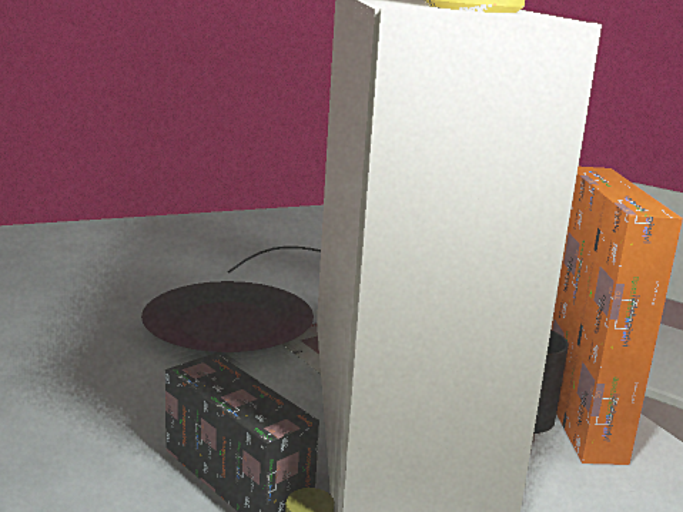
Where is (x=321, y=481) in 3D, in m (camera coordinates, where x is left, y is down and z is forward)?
(0.020, 0.227, 0.793)

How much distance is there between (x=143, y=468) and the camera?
797mm

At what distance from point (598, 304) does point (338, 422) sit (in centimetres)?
31.0

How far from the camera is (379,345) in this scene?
622 mm

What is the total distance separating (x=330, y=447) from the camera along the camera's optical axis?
0.801 metres

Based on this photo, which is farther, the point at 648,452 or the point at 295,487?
the point at 648,452

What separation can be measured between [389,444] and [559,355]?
30.0 centimetres

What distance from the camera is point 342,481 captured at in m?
0.674

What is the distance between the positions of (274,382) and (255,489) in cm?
26.9

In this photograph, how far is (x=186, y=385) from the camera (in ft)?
2.520

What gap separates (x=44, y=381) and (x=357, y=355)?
490 mm

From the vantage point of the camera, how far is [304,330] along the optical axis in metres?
1.078

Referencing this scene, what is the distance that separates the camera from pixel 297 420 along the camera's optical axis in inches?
28.32

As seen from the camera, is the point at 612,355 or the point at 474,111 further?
the point at 612,355

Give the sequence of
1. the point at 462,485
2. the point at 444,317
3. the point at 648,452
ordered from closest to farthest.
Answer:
the point at 444,317 < the point at 462,485 < the point at 648,452

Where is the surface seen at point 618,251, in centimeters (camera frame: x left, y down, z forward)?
(-27.5, -0.4, 77.3)

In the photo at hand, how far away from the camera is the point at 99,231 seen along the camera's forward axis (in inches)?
57.34
